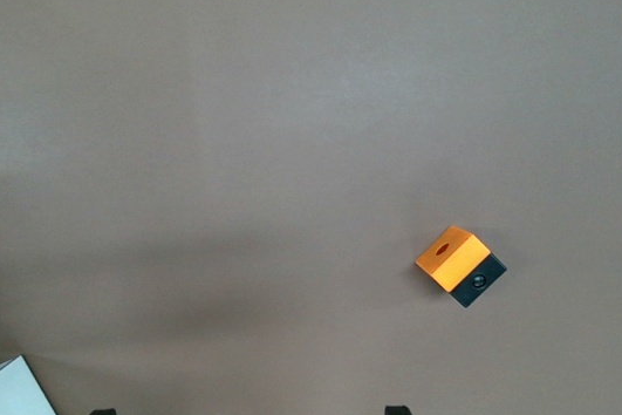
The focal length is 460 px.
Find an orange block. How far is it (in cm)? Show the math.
Pixel: (457, 253)
Edges: (432, 277), (473, 236)
Apparent span = √((473 − 432)² + (277 − 236)²) = 58 px
Real span ≈ 7.0 cm
Depth = focal length × real span ÷ apparent span = 460 × 7.0 ÷ 58 = 55.5 cm
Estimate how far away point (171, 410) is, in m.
0.681
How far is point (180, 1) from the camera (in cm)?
56.1
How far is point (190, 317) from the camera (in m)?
0.650
